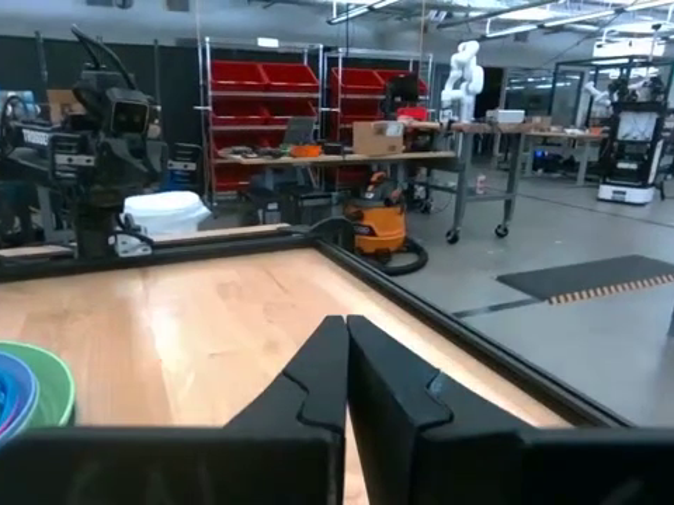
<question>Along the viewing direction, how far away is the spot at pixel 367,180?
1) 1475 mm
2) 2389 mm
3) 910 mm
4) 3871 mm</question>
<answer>4</answer>
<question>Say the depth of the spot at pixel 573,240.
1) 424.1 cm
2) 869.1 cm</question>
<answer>1</answer>
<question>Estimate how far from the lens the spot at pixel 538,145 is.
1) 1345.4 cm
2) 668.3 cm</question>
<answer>2</answer>
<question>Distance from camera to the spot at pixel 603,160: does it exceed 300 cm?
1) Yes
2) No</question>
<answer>1</answer>
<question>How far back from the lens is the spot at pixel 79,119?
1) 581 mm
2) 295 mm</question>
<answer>1</answer>
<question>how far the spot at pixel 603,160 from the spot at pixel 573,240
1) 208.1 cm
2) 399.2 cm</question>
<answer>1</answer>
